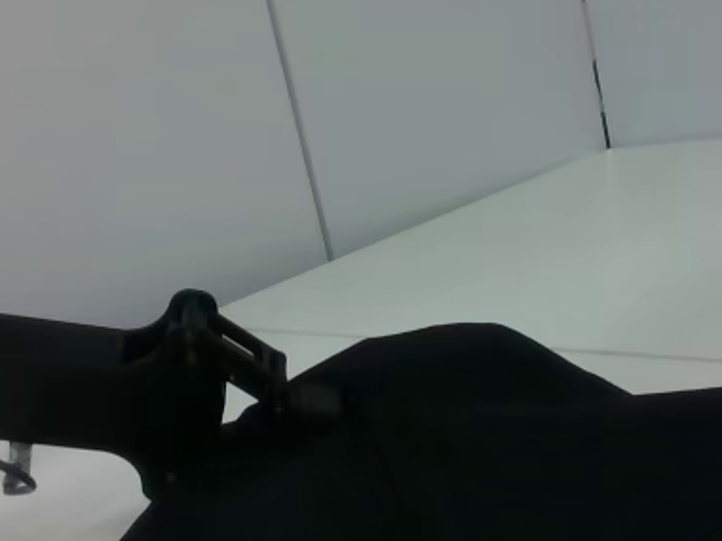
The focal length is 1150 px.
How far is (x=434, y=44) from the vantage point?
1141 mm

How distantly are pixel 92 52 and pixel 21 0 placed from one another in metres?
0.067

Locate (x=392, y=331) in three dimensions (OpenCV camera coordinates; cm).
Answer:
(2.1, 4.1, 76.6)

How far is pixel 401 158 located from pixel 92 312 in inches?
13.62

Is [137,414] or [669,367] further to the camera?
[669,367]

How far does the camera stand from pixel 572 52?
1.252m

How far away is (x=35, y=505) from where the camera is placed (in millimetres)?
597

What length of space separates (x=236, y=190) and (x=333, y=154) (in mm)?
110

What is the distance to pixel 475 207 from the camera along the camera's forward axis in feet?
3.768

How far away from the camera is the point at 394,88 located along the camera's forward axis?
1115 millimetres

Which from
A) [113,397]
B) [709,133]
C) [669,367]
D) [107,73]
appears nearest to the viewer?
[113,397]

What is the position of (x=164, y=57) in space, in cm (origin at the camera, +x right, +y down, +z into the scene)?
(-16.7, -18.1, 97.6)

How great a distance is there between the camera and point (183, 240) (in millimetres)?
997

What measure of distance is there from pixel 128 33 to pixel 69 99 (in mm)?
76

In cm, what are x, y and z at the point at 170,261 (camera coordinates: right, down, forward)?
(-16.4, -0.8, 99.1)

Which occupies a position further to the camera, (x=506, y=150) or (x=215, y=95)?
(x=506, y=150)

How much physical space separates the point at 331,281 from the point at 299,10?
262 mm

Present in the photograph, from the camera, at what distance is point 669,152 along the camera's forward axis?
118.9 centimetres

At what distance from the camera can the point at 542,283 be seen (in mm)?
801

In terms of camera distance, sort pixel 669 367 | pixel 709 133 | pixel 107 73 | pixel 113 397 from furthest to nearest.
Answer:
pixel 709 133, pixel 107 73, pixel 669 367, pixel 113 397

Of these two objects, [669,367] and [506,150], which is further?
[506,150]

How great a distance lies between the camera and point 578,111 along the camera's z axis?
49.65 inches

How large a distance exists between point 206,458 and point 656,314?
0.321m
